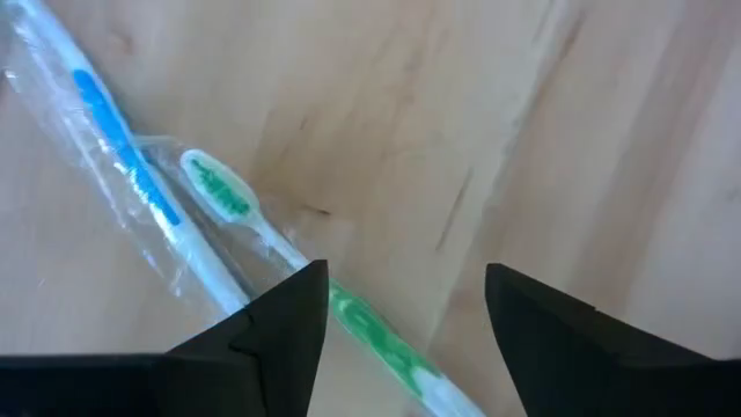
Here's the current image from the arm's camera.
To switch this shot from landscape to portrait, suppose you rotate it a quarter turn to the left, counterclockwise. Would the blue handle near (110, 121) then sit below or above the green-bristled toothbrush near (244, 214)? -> Below.
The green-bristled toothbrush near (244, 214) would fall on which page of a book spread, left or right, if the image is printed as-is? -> Left.
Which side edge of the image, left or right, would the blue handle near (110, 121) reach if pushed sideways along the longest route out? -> Right.
